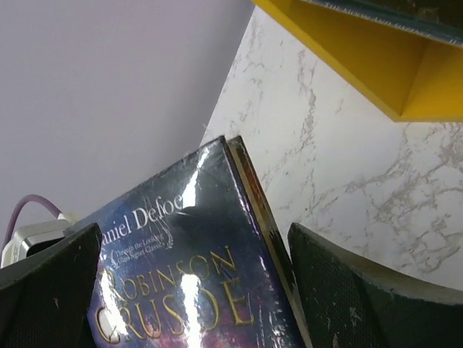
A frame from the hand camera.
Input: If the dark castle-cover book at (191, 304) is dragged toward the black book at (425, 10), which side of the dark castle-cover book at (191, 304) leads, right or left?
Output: right
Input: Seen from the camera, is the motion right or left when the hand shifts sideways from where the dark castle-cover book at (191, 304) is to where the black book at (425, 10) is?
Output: right
